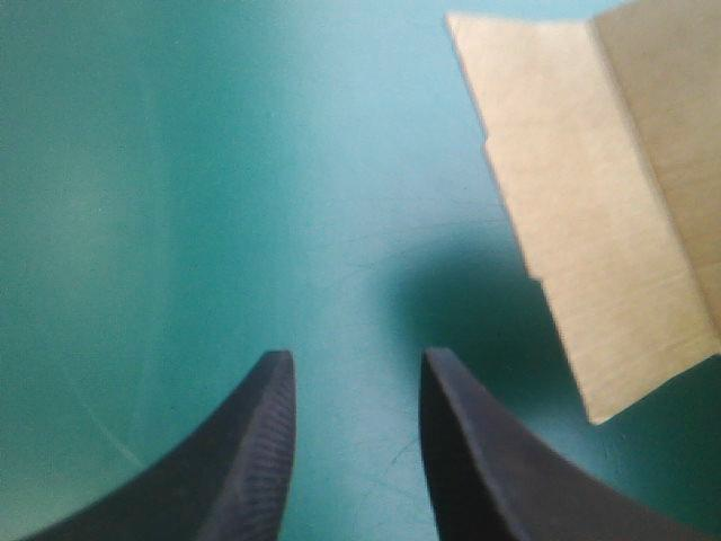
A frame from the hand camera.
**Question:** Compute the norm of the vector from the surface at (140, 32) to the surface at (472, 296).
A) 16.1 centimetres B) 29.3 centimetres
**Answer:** B

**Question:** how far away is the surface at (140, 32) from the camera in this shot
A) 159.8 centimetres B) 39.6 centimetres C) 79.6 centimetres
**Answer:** B

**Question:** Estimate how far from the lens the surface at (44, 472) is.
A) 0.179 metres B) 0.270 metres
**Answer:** B

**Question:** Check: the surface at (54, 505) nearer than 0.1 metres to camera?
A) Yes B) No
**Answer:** B

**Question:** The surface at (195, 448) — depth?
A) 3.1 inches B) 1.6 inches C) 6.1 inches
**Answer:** A

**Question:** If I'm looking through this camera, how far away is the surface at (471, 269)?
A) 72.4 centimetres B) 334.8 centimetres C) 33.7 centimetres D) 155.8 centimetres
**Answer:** C

